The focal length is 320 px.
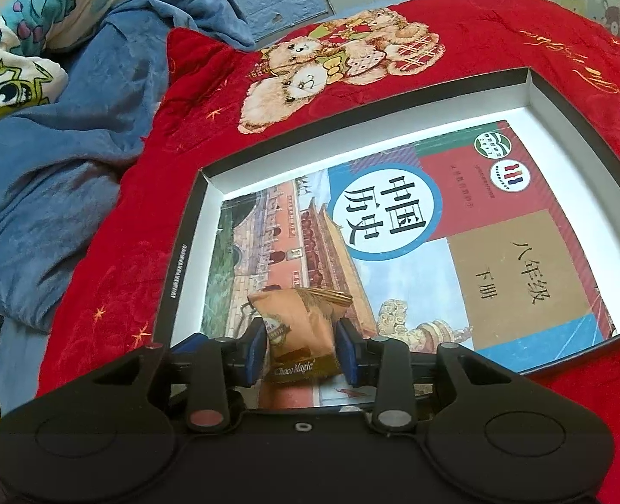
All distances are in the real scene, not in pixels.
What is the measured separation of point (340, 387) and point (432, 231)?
0.112 m

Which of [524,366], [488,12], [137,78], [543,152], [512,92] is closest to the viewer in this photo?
[524,366]

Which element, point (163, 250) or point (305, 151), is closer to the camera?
point (305, 151)

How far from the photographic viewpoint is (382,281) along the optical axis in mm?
193

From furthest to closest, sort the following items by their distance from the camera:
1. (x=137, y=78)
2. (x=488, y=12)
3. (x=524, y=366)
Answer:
1. (x=137, y=78)
2. (x=488, y=12)
3. (x=524, y=366)

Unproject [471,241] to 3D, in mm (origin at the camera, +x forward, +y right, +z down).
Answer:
(179, 99, -6)

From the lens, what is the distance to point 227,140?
390 mm

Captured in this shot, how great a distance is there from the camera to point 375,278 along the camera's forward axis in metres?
0.196

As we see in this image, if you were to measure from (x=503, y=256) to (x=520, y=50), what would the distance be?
29.0 centimetres

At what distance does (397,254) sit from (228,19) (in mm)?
655

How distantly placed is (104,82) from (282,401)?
0.616m

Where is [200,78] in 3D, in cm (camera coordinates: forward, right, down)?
(50.9, -20.2, -32.3)

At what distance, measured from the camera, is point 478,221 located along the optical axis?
0.604ft

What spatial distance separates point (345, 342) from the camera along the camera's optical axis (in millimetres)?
107

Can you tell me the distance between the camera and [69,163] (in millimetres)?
364

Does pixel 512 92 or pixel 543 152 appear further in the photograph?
pixel 512 92

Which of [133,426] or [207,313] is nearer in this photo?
[133,426]

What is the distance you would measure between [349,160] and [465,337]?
0.559 feet

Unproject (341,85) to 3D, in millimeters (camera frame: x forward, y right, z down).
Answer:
(356, 39, -204)

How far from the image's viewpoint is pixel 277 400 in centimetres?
16.1

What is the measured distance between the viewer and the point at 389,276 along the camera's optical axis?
0.192 m

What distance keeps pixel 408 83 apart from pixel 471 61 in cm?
8.7

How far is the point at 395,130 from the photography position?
249 mm
